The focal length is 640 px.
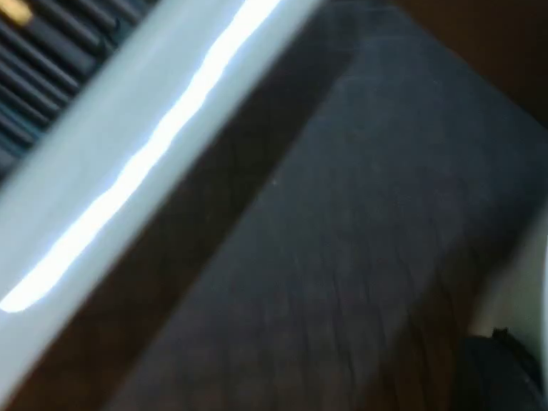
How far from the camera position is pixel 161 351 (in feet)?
0.518

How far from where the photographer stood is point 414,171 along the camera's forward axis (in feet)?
0.595

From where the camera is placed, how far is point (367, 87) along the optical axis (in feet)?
0.595

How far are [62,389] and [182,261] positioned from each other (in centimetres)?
4.1

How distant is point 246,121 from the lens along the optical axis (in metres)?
0.170

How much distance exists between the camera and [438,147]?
0.184m

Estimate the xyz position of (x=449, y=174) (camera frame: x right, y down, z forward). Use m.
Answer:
(0.050, -0.009, 0.183)

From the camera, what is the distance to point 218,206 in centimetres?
16.6

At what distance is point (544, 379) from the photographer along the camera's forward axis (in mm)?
100

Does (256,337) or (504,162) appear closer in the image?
(256,337)

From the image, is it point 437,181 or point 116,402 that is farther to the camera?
point 437,181

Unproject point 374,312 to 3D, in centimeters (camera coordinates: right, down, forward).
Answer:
(2.7, 2.9, 17.2)

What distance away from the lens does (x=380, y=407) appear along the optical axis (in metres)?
0.167

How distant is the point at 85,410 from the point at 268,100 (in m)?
0.090

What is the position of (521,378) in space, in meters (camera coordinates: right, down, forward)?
(0.038, 0.027, 0.099)

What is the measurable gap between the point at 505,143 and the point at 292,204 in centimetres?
6.7

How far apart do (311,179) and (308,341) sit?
0.043 m

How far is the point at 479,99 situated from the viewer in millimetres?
190

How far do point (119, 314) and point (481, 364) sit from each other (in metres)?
0.087
